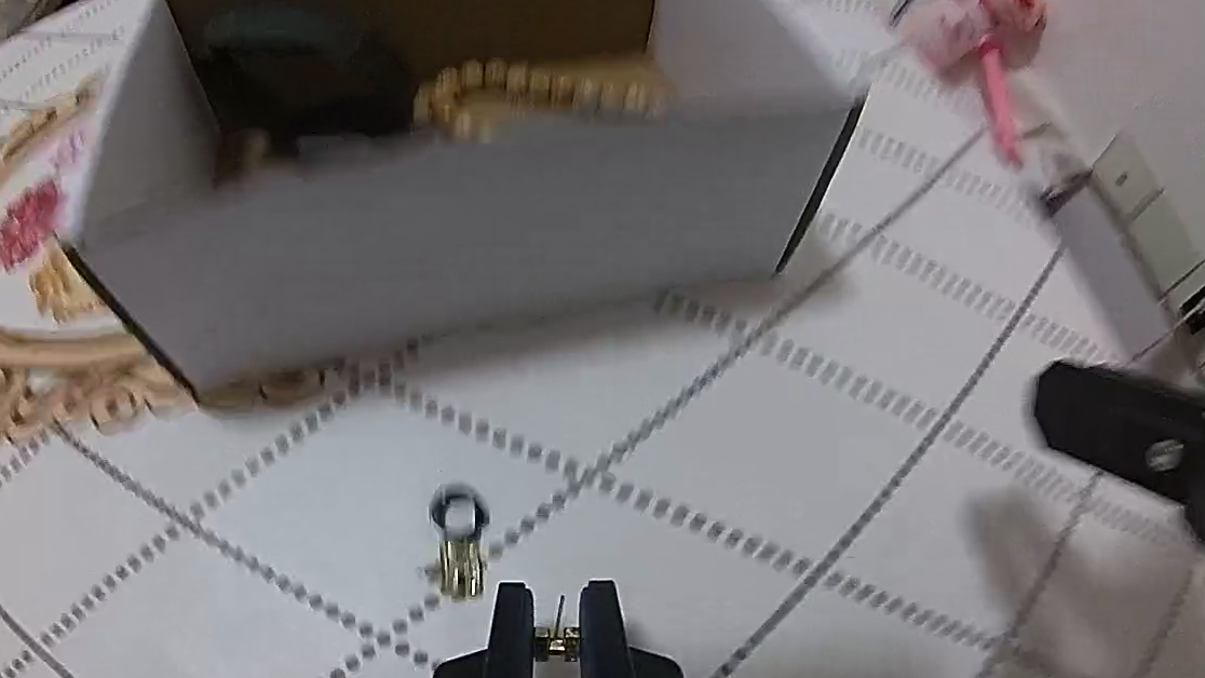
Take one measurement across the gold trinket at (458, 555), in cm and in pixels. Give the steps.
Real size ~ 2.8 cm
Endpoints: (458, 485), (458, 598)
Size in the image = 598 - 485 = 113 px
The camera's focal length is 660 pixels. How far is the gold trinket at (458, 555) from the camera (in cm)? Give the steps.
Distance from the camera = focal length * real size / size in the image = 660 * 2.8 / 113 = 16.4 cm
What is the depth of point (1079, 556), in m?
0.155
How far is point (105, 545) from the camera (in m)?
0.151
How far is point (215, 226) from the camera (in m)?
0.115
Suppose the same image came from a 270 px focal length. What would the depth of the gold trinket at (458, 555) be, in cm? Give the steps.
Distance from the camera = focal length * real size / size in the image = 270 * 2.8 / 113 = 6.7 cm
